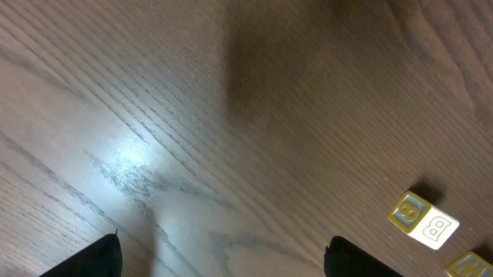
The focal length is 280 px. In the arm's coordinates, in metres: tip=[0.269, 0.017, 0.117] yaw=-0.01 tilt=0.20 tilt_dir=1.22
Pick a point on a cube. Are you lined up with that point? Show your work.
Cube: pixel (428, 224)
Spot straight below the gripper: (212, 153)
Gap right in the picture ≈ 0.166 m
Gap up in the picture ≈ -0.050 m
Picture right, in the arm's axes = (cos(yaw), sin(yaw)) = (cos(-0.01), sin(-0.01)) = (1.000, -0.010)
Picture up, in the arm's axes = (-sin(yaw), cos(yaw)) = (0.010, 1.000)
Move = gap right × picture right + gap up × picture up = 0.166 × (1.000, -0.010) + (-0.050) × (0.010, 1.000) = (0.166, -0.052) m
New position = tip + move = (0.269, 0.017) + (0.166, -0.052) = (0.435, -0.035) m
Length of the move = √(0.166² + (-0.052)²) = 0.174 m
Lined up (within 0.02 m)? 0.174 ≥ 0.02, so no
